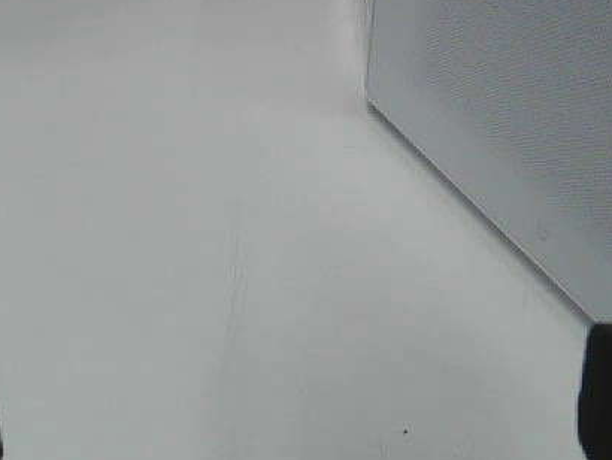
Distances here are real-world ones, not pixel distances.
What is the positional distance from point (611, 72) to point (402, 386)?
19.5cm

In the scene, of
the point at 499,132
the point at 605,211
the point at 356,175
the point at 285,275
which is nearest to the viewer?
the point at 605,211

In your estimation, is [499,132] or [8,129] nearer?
[499,132]

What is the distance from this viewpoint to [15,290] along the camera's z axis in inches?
17.87

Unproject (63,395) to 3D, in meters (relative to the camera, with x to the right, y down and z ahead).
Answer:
(-0.134, 0.091, 0.410)

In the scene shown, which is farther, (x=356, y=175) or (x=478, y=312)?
(x=356, y=175)

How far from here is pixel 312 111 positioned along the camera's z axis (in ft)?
1.832

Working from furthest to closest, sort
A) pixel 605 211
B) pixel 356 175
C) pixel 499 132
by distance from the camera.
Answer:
pixel 356 175 > pixel 499 132 > pixel 605 211

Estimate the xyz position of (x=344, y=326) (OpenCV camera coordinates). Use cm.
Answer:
(2.2, 5.7, 43.7)

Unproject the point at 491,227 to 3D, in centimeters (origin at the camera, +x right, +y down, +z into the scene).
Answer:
(12.2, -0.2, 48.6)

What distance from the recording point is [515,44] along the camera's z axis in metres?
0.382

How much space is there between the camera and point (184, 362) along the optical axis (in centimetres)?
42.2

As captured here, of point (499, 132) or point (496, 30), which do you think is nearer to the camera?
point (496, 30)

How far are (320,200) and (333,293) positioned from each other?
0.077 m

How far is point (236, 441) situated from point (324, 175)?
0.658 ft

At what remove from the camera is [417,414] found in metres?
0.402

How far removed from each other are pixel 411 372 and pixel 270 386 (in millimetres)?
79

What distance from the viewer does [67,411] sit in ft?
1.323

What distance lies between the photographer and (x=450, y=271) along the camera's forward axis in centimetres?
46.3

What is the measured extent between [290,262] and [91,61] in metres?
0.264

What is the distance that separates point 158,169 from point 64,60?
0.513 feet

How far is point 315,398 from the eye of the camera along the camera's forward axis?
1.339 feet

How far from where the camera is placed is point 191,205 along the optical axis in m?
0.499
